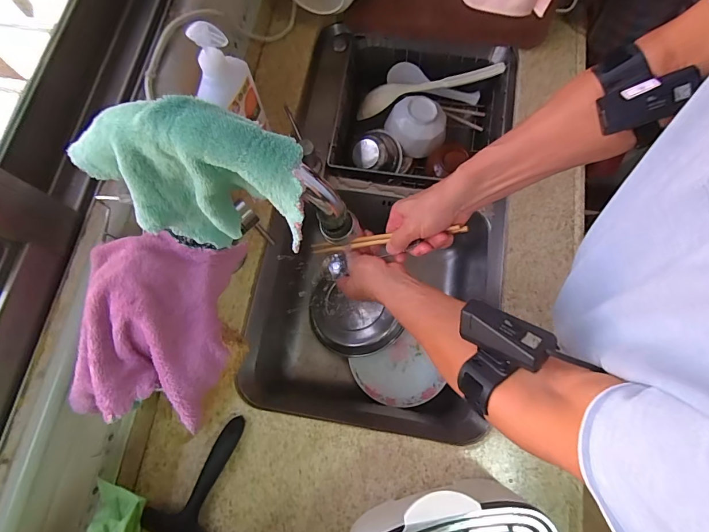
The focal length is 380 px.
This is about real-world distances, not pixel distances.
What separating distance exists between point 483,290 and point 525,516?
377mm

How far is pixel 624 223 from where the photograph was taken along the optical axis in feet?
1.12

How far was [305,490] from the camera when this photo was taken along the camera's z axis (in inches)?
19.97

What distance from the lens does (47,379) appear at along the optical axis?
37.7 cm

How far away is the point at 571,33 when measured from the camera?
0.70 meters

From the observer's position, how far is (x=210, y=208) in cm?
30.1

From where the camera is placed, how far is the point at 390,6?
2.149 feet

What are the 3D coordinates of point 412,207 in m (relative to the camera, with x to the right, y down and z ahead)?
(0.069, -0.071, 0.459)

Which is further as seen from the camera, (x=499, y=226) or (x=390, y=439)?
(x=499, y=226)

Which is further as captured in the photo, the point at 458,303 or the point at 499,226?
the point at 499,226

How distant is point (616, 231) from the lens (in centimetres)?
35.0

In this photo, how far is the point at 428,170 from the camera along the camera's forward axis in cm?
77.2

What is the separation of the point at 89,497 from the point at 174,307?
0.30 m

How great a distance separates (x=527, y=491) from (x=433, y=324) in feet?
0.99

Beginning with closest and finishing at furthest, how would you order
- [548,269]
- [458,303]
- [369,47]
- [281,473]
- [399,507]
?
[458,303] → [399,507] → [281,473] → [548,269] → [369,47]

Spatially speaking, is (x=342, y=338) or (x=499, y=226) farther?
(x=342, y=338)

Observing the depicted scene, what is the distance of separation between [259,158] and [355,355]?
1.739ft

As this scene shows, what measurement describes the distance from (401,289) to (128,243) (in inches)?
11.36

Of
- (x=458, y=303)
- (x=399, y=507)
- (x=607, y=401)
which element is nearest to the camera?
(x=607, y=401)

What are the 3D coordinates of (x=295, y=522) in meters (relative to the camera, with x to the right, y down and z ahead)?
(-0.078, 0.335, 0.498)

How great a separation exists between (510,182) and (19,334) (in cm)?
54.1

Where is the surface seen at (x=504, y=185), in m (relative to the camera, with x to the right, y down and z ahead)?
(0.168, -0.090, 0.427)

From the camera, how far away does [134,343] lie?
0.34 meters
